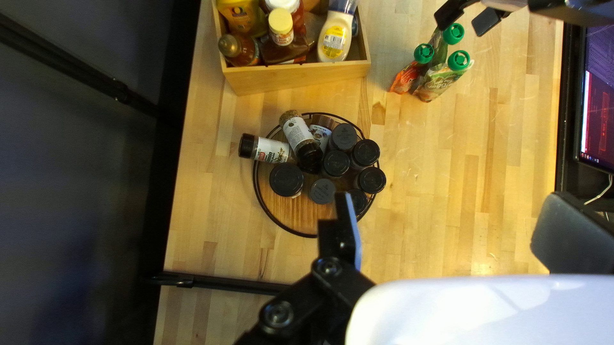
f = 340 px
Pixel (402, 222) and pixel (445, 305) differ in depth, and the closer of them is pixel (445, 305).
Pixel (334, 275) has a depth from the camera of 4.0in.
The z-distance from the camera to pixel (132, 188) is 31.2in.
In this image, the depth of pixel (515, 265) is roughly 26.2in.
